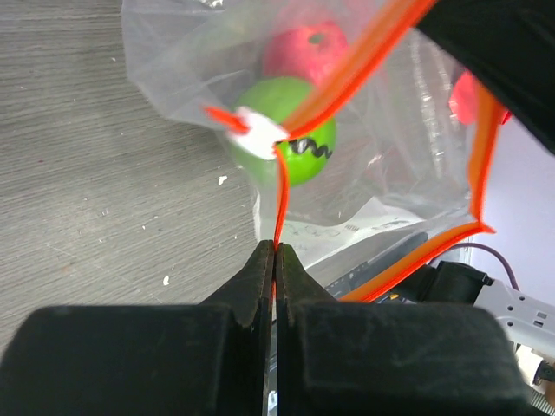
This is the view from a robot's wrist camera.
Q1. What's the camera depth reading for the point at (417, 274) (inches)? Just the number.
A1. 19.9

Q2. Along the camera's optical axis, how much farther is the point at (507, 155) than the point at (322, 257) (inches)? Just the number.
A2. 8.1

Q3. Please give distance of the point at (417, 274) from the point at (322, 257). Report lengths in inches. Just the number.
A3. 6.5

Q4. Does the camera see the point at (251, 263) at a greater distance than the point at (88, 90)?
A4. No.

